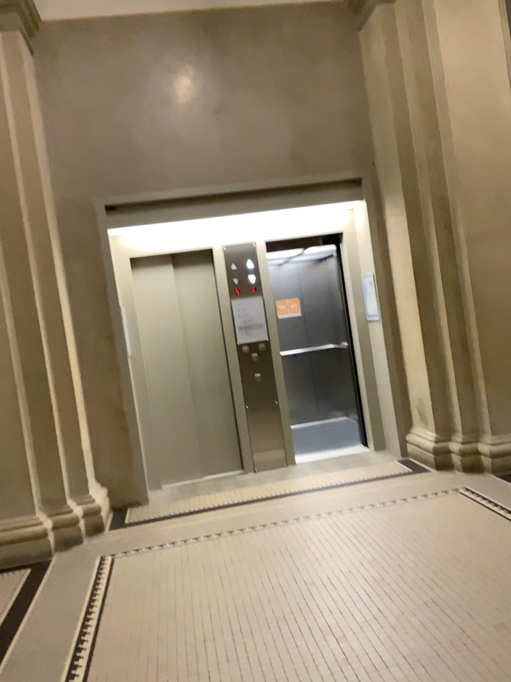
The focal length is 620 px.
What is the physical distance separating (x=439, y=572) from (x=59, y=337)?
3.20 m

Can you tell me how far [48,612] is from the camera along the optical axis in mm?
3405

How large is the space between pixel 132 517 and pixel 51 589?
4.07ft

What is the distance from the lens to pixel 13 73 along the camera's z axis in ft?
15.4

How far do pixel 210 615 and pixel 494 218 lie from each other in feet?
12.0

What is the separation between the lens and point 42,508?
4.63m

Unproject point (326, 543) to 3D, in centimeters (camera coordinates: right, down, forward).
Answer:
(44, 126, 387)

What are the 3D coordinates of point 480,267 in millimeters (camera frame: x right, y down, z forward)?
(1796, -586, 4933)

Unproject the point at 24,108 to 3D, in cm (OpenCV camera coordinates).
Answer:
(-178, -180, 476)

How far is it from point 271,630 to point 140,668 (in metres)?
0.61

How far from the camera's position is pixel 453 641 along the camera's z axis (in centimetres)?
260

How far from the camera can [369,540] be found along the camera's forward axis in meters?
3.83

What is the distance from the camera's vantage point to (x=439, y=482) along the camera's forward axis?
4637 millimetres

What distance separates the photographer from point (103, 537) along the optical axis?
4462mm

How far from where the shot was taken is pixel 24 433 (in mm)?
4549

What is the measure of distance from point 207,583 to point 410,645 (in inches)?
51.0

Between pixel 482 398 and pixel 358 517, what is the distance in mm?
1499

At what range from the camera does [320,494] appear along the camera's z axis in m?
4.89
